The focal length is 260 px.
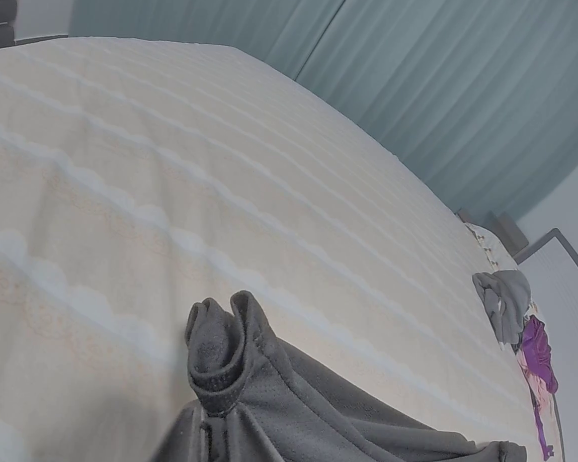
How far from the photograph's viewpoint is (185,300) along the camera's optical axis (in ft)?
0.453

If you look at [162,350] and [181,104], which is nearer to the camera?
[162,350]

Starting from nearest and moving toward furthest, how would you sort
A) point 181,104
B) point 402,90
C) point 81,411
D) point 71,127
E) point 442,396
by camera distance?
1. point 81,411
2. point 71,127
3. point 442,396
4. point 181,104
5. point 402,90

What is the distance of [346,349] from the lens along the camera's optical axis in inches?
7.69

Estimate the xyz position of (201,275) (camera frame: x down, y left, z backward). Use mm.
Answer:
(28, 54, -157)

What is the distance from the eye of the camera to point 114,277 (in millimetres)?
119

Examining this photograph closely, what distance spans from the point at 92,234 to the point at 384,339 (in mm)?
253

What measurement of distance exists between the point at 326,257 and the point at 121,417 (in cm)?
21.8

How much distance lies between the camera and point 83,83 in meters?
0.231

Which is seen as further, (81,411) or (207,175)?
(207,175)

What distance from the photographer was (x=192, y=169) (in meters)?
0.226

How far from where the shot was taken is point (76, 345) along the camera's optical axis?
8.5 centimetres

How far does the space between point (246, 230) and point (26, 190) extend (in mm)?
165

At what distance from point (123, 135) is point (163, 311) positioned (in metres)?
0.176

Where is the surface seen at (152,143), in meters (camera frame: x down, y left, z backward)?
(-0.087, 0.122, -0.219)

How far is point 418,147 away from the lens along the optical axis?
5.025 ft

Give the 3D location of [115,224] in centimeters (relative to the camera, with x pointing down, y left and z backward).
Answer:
(-0.7, 10.7, -14.1)

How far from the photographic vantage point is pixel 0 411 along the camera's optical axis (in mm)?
44

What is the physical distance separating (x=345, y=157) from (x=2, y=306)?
604mm

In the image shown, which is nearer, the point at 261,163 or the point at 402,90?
the point at 261,163

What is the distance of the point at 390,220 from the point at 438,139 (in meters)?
1.340

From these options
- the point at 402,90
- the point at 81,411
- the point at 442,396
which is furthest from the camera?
the point at 402,90

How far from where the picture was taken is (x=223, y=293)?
158mm
